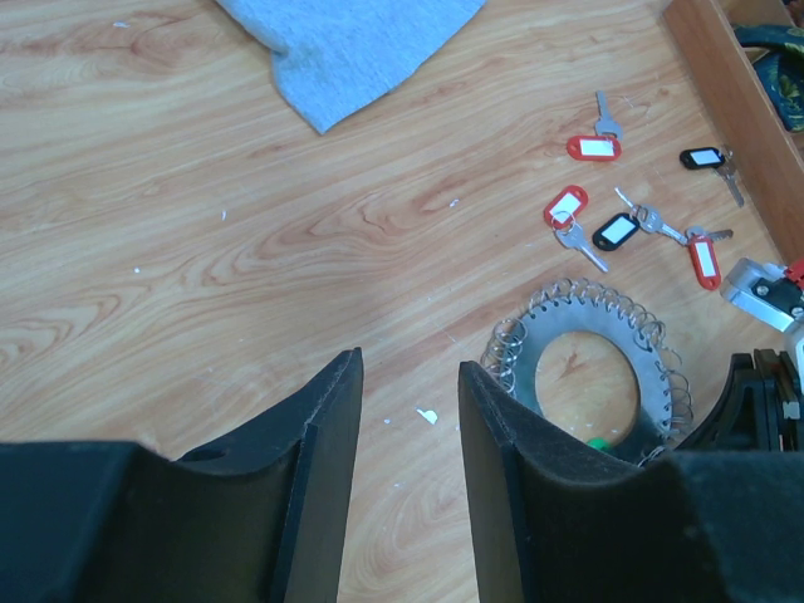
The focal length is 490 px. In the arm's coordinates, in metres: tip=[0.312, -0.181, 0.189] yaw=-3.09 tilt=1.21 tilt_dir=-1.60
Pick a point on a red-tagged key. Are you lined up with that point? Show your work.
Red-tagged key: at (582, 147)
Spot straight below the gripper: (347, 420)
Offset right in the picture ≈ 0.182 m
Offset up in the picture ≈ 0.234 m
Picture right, in the arm's axes = (cos(yaw), sin(yaw)) = (cos(-3.09), sin(-3.09)) = (-0.999, -0.052)
Picture up, in the arm's axes = (-sin(yaw), cos(yaw)) = (0.052, -0.999)
Move = offset right · picture right + offset up · picture up = 0.182 · (-0.999, -0.052) + 0.234 · (0.052, -0.999) = (-0.170, -0.243) m
Target = tip + move = (0.312, -0.181) + (-0.170, -0.243) = (0.142, -0.424) m
Distance to move = √((-0.170)² + (-0.243)²) = 0.297 m
Lined up (within 0.02 m)? 0.297 ≥ 0.02, so no
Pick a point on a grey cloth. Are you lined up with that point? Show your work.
Grey cloth: at (342, 53)
Spot straight below the gripper: (347, 420)
Offset right in the picture ≈ -0.025 m
Offset up in the picture ≈ 0.259 m
Picture right, in the arm's axes = (cos(yaw), sin(yaw)) = (cos(-3.09), sin(-3.09)) = (-0.999, -0.052)
Picture up, in the arm's axes = (-sin(yaw), cos(yaw)) = (0.052, -0.999)
Move = offset right · picture right + offset up · picture up = -0.025 · (-0.999, -0.052) + 0.259 · (0.052, -0.999) = (0.038, -0.257) m
Target = tip + move = (0.312, -0.181) + (0.038, -0.257) = (0.350, -0.438) m
Distance to move = √(0.038² + (-0.257)²) = 0.260 m
Lined up (within 0.02 m)? 0.260 ≥ 0.02, so no
